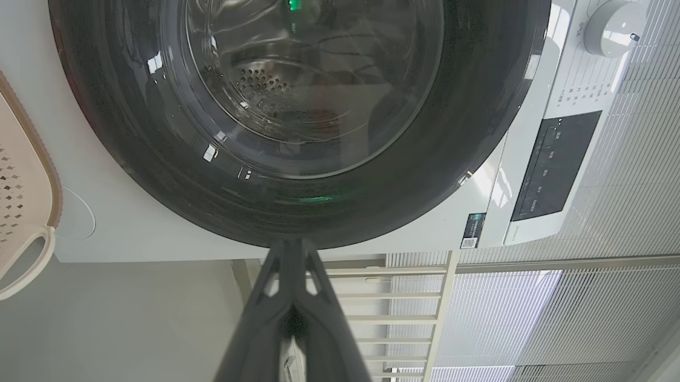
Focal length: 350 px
Query: If I'm looking through this camera, how far away is the basket at <10, 178>?
A. 852 mm
B. 243 mm
C. 561 mm
D. 369 mm
Result: D
Query: What is the depth value of the knob at <613, 27>?
A. 200 mm
B. 375 mm
Result: B
Query: Distance between the basket at <10, 178> and pixel <227, 73> please
A. 79 mm
B. 294 mm
C. 153 mm
Result: B
Query: distance camera pixel <267, 93>
A. 905 mm
B. 1920 mm
C. 4071 mm
D. 427 mm
Result: D
Query: How far does the door at <299, 85> lie from the point of view of this shot?
A. 426 mm
B. 881 mm
Result: A
